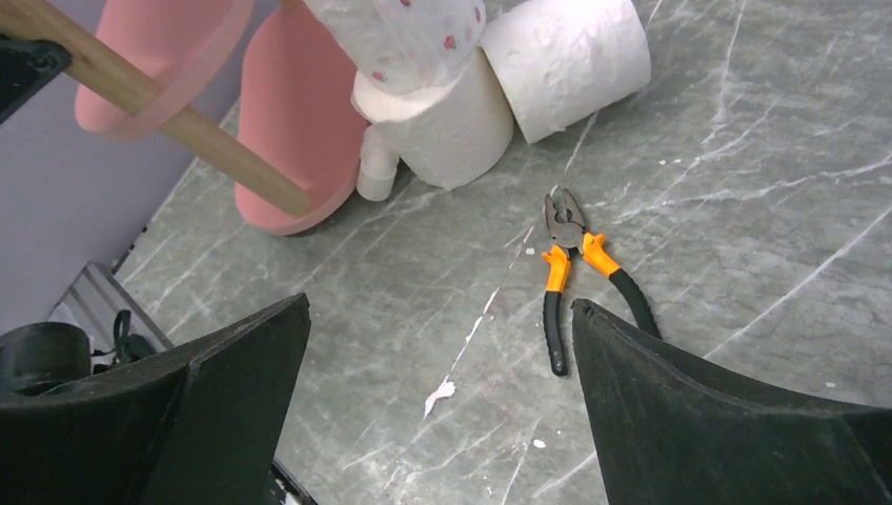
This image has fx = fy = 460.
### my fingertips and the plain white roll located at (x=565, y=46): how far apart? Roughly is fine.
approx. 26 cm

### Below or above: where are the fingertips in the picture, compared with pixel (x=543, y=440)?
above

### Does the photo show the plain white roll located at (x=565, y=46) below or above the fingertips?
above

